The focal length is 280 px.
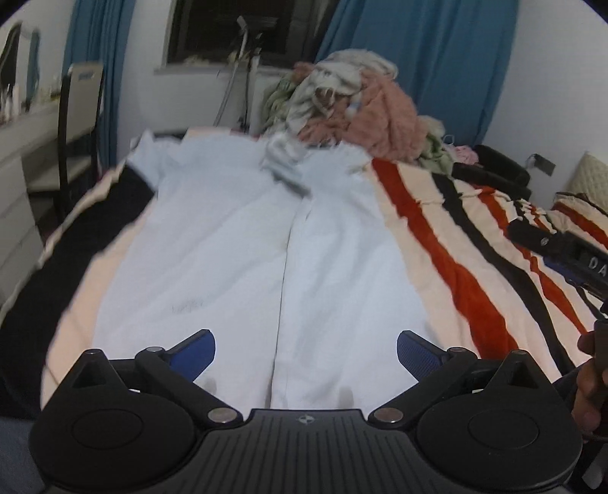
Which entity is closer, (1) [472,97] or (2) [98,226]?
(2) [98,226]

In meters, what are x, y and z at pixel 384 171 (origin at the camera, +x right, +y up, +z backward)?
(0.212, 0.278, -0.763)

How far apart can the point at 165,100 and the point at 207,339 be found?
195.9 centimetres

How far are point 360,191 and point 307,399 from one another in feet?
1.408

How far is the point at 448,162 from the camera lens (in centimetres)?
138.6

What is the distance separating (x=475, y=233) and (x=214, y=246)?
614 millimetres

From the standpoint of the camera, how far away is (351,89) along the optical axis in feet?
3.969

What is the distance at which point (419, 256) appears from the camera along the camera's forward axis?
463 millimetres

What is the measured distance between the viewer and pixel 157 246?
33.8cm

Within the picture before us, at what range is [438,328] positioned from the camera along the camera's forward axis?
342 millimetres

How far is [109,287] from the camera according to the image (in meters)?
0.265

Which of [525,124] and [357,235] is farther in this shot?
[525,124]

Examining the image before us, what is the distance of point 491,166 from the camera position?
168.7 centimetres

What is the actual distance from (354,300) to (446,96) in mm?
2096

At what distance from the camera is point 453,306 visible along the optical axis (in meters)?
0.385

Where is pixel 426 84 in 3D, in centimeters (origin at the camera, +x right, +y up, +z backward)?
(80.8, 128.5, -157.3)

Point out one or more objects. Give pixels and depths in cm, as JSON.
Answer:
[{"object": "white button shirt", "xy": [236, 243], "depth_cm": 37.1}]

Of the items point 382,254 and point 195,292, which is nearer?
point 195,292
